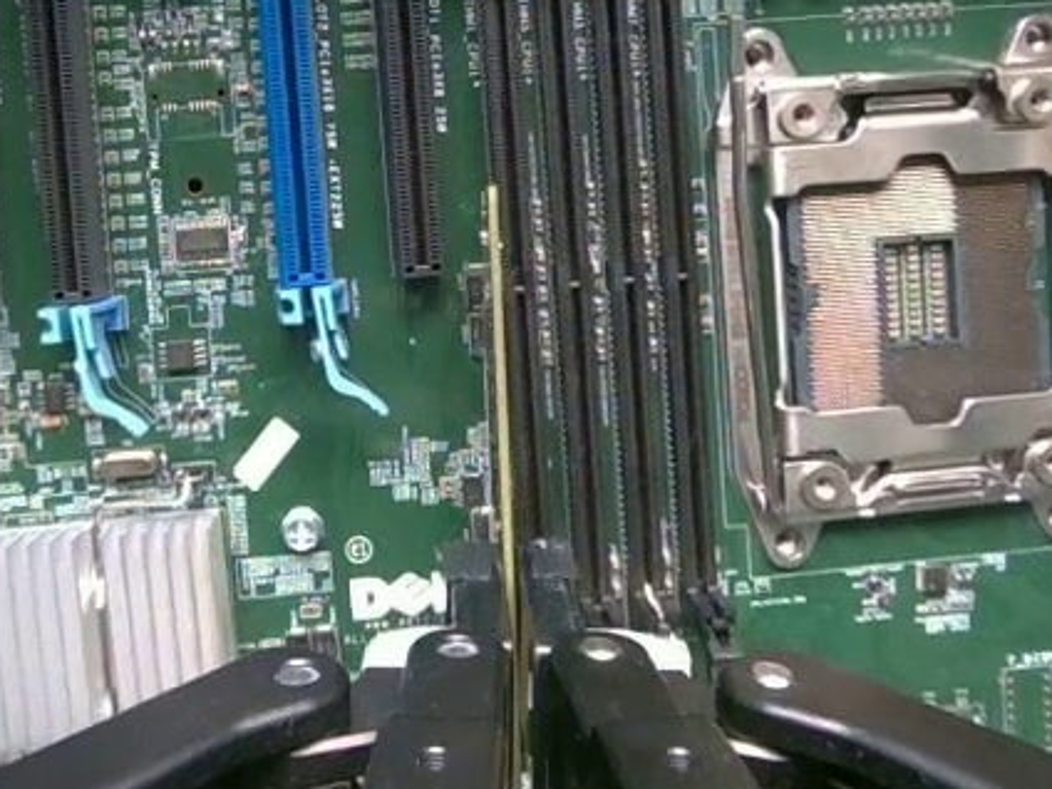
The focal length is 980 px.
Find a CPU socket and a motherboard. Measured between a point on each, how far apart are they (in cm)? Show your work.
CPU socket: pixel (909, 219), depth ~ 18.6 cm
Motherboard: pixel (485, 100), depth ~ 18.2 cm
Offset in the image plane ~ 8.4 cm
Depth offset = 18.6 - 18.2 = 0.4 cm
Distance = sqrt(offset in the image plane**2 + depth offset**2) = sqrt(8.4**2 + 0.4**2) = 8.4 cm
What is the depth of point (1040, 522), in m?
0.192
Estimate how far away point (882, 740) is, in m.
0.089
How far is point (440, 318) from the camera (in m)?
0.184
